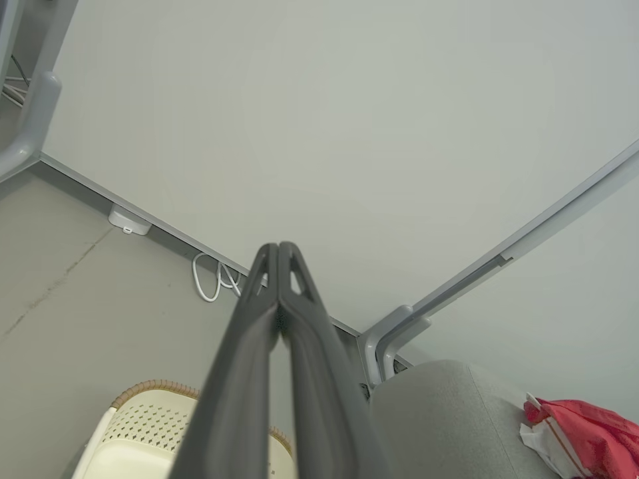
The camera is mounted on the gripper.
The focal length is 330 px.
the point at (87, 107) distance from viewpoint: 56.9 centimeters
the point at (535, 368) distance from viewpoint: 111.5 centimeters
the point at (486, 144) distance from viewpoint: 67.2 centimeters
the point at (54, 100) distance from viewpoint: 55.4 centimeters
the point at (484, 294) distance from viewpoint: 91.3 centimeters
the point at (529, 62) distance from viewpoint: 59.0 centimeters
